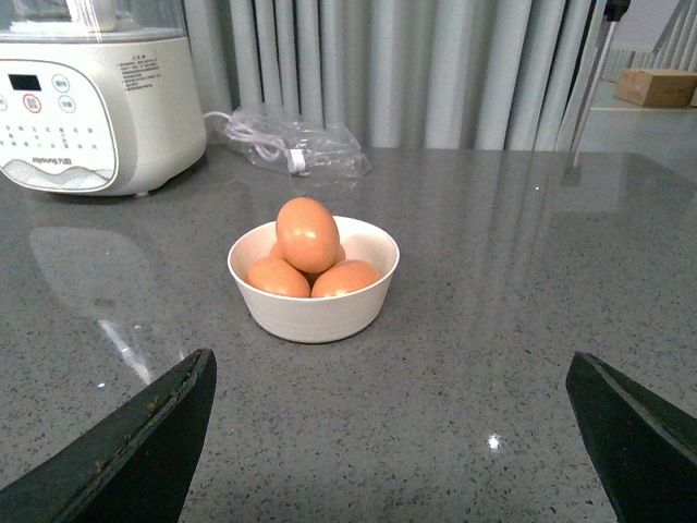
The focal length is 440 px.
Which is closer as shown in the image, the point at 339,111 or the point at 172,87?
the point at 172,87

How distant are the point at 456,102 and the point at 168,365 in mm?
594

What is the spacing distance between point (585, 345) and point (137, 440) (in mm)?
298

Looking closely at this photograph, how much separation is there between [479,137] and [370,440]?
2.021 feet

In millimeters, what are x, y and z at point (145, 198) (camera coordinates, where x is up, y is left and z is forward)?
(81, 244, 518)

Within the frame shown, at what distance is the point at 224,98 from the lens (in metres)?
0.708

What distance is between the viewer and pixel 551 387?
0.857ft

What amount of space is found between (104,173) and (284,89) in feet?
1.108

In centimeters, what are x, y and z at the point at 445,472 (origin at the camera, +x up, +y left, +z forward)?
(-10.2, -4.8, 21.3)

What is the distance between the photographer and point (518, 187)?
0.554m

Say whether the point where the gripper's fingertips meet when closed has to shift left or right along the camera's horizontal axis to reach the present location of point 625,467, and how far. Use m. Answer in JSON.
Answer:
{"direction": "right", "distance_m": 0.045}

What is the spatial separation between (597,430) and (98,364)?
0.284 meters

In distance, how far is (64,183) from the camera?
0.470 m

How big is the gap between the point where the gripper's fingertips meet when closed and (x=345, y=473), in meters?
0.138

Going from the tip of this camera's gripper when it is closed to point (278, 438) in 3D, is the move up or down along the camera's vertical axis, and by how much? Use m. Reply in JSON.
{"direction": "down", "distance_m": 0.069}

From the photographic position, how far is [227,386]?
260 mm

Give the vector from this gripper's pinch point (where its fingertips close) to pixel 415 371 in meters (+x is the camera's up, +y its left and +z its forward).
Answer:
(-0.043, -0.034, 0.172)

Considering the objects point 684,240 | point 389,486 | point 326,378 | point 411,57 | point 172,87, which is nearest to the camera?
point 389,486

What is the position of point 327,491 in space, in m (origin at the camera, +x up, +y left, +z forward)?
(-0.107, 0.010, 0.204)

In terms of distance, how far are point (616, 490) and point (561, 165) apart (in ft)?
2.084

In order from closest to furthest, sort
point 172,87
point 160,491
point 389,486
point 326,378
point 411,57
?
point 160,491
point 389,486
point 326,378
point 172,87
point 411,57

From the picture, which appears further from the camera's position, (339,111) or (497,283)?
(339,111)

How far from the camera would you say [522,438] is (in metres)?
0.230

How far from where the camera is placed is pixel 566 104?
0.674 metres

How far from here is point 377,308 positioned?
0.983 ft

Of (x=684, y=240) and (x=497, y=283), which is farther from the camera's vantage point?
(x=684, y=240)

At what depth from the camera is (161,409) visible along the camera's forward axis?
0.253 feet
